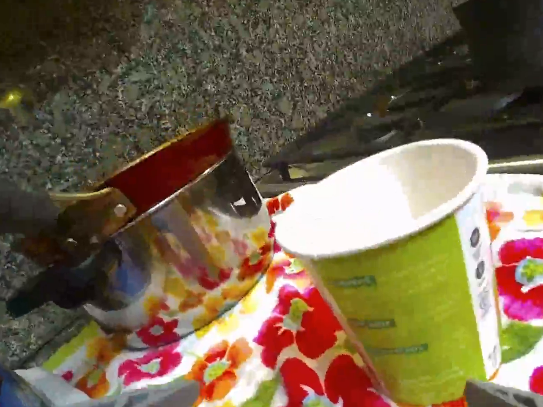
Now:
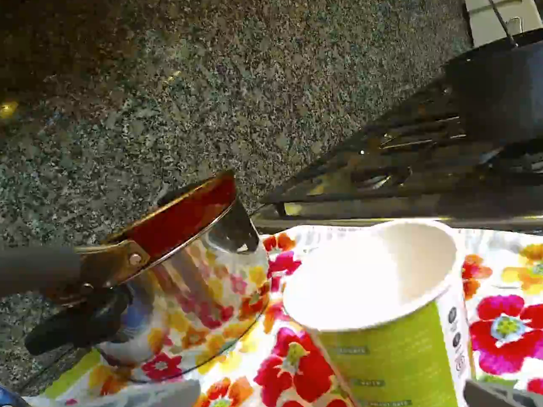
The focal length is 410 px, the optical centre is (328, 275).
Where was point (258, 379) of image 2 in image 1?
[258, 339]
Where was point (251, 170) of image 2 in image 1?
[253, 135]
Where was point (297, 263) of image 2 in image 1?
hidden
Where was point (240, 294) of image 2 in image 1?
[241, 255]
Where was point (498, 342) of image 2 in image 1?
[524, 287]
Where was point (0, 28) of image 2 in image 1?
out of view
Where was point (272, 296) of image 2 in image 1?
[274, 257]
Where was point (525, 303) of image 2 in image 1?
out of view
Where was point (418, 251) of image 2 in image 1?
[431, 176]
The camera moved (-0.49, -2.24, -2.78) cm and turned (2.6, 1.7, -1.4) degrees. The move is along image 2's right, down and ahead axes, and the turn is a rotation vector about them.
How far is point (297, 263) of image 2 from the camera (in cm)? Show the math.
In image 1: hidden, so can't triangulate
Estimated depth ~ 44.0 cm
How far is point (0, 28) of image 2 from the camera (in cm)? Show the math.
In image 1: out of view, so can't triangulate
Estimated depth ~ 41.0 cm
